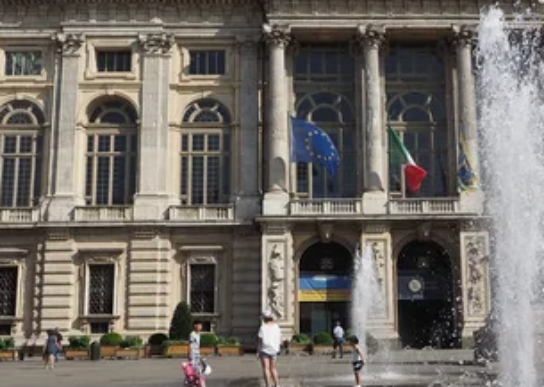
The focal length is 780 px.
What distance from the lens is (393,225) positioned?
36605 millimetres

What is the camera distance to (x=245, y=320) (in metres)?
37.3

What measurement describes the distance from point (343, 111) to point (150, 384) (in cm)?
2258

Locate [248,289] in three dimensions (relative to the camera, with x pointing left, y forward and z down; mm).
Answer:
(1062, 37385, 4566)

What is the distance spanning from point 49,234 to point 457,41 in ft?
72.0

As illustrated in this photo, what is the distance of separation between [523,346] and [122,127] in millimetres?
31929

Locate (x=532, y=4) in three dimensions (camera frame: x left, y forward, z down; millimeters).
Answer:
(-13102, 37828, -9547)

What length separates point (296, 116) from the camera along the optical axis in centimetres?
3977

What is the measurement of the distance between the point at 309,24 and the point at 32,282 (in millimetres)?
18228

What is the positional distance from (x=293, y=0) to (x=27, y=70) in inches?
550

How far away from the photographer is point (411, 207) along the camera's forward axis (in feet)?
120

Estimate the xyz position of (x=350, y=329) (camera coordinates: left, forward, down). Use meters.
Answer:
(-3.75, 37.02, 6.46)

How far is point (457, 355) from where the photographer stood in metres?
29.5

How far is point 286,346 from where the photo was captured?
1371 inches

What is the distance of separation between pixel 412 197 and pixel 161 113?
13147 mm

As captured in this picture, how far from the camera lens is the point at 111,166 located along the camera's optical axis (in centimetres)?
3980

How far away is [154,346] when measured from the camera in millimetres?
35672

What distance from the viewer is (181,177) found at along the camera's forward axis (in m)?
39.6
